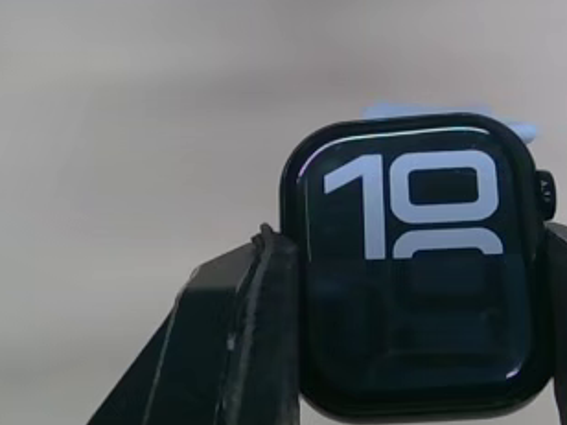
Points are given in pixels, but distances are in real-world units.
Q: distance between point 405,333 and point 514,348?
1.3 cm
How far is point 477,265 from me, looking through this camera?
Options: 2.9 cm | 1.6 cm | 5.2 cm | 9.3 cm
9.3 cm
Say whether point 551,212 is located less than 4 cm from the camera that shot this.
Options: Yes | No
No
